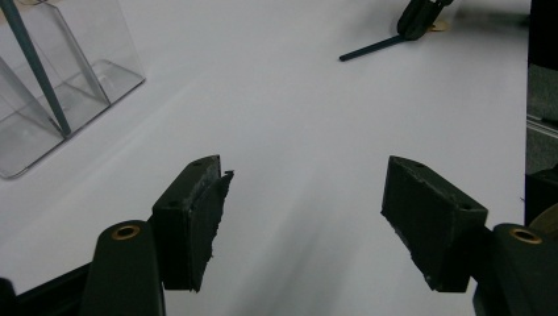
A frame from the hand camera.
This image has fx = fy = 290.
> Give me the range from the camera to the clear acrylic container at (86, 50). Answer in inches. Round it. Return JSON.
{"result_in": 8}
